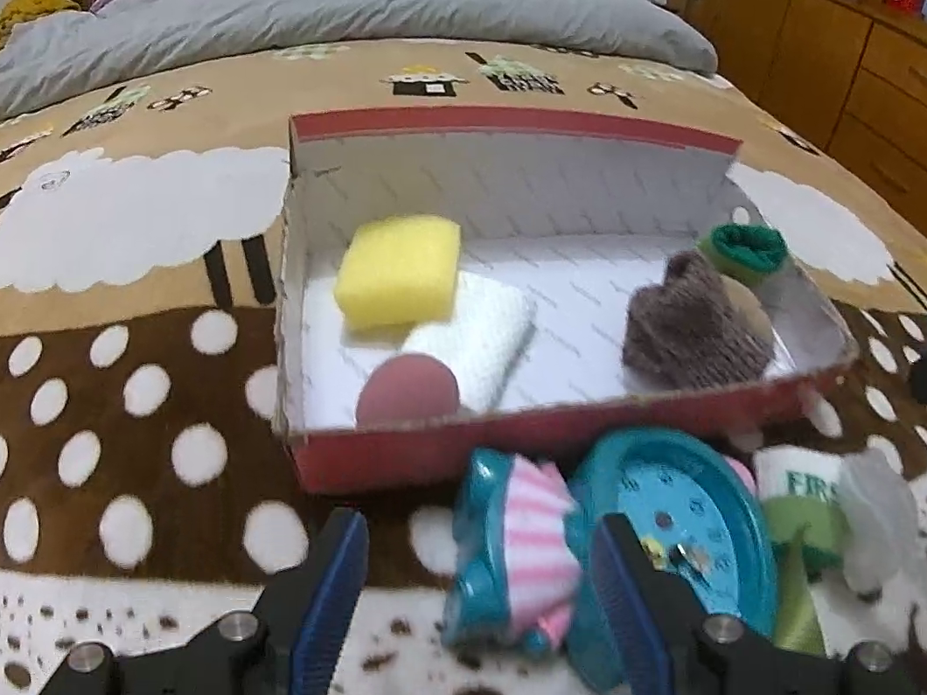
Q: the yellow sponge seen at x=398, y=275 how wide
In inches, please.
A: Approx. 2.3 in.
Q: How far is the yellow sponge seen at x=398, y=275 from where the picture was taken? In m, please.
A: Approx. 0.247 m.
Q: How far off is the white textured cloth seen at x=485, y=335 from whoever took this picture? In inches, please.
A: Approx. 9.7 in.
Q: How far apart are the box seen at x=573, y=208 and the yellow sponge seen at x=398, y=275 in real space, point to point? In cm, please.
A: Approx. 13.6 cm.
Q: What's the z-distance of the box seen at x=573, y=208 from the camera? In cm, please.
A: Approx. 32.0 cm.
